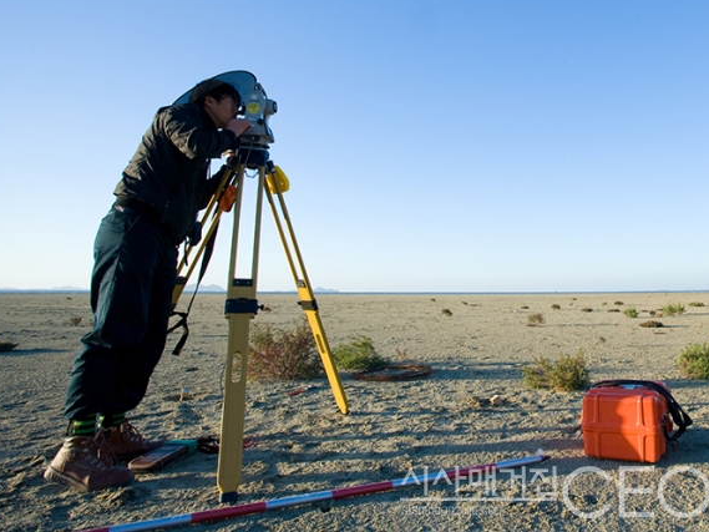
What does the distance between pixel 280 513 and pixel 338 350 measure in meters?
4.42

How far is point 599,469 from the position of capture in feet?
9.16

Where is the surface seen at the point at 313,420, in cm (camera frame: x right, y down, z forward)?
(-32, 122, 407)

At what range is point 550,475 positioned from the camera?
9.04 feet

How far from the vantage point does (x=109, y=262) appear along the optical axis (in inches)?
112

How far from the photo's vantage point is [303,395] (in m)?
5.06

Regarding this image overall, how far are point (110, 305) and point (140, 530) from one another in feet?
3.71

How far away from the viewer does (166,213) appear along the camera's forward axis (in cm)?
290

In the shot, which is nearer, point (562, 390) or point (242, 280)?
point (242, 280)

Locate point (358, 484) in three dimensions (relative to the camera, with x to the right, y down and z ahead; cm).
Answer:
(2, 115, 271)

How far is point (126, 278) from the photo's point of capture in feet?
9.09

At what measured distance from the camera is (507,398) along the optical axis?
471 cm

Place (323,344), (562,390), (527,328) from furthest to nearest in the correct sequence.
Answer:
(527,328), (562,390), (323,344)

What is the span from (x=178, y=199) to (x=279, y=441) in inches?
68.5

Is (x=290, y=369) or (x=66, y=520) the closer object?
(x=66, y=520)

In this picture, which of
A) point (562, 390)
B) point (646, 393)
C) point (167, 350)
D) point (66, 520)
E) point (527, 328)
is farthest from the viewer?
point (527, 328)

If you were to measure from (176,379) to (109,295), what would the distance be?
3687 mm

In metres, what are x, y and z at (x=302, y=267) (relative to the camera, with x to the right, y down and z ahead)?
(-0.38, 0.01, 3.74)

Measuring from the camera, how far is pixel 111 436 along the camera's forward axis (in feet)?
10.5

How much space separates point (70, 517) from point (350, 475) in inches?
53.7

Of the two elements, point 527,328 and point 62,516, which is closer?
point 62,516

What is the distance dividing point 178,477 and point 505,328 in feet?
36.5

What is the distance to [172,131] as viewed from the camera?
2.80 metres
